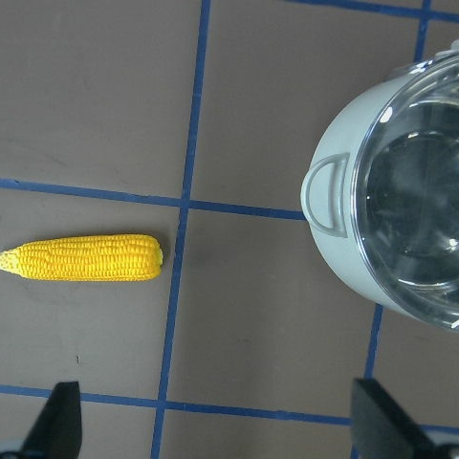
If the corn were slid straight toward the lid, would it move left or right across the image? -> Right.
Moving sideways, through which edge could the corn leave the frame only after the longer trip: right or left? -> Right.
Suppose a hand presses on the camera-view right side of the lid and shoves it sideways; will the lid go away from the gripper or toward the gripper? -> Toward the gripper.
